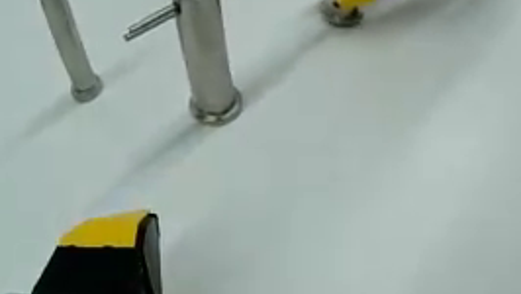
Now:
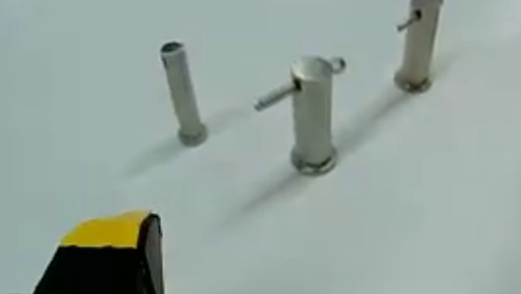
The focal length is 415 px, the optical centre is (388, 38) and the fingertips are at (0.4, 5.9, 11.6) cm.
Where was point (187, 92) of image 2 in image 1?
[72, 38]
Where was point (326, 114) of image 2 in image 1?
[217, 44]
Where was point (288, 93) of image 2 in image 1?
[168, 17]
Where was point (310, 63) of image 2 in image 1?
out of view
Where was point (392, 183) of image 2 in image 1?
[310, 129]
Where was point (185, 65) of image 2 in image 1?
[66, 6]
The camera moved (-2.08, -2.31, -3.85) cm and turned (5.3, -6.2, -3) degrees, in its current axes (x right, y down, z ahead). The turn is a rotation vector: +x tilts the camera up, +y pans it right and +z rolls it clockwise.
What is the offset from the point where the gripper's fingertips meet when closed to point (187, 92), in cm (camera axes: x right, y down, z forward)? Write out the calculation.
In image 1: (72, 38)
Lens distortion: too large to triangulate
Estimated depth ≈ 20.1 cm
Right of the camera ≈ -10.7 cm
Down from the camera ≈ 2.9 cm
From the fingertips = (right, down, depth) - fingertips = (-10.7, 2.9, 20.1) - (0.4, 5.9, 11.6) = (-11.1, -3.0, 8.5) cm
If I closed now, would that point be between the fingertips? no
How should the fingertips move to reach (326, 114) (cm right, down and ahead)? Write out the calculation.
In image 1: (217, 44)
Lens distortion: too large to triangulate
Estimated depth ≈ 20.2 cm
Right of the camera = (x - centre x) * depth / focal length = (326 - 388) * 20.2 / 415 = -3.0 cm
Down from the camera = (y - centre y) * depth / focal length = (114 - 38) * 20.2 / 415 = 3.7 cm
From the fingertips = (right, down, depth) - fingertips = (-3.0, 3.7, 20.2) - (0.4, 5.9, 11.6) = (-3.4, -2.2, 8.6) cm
If I closed now, would that point be between the fingertips? no
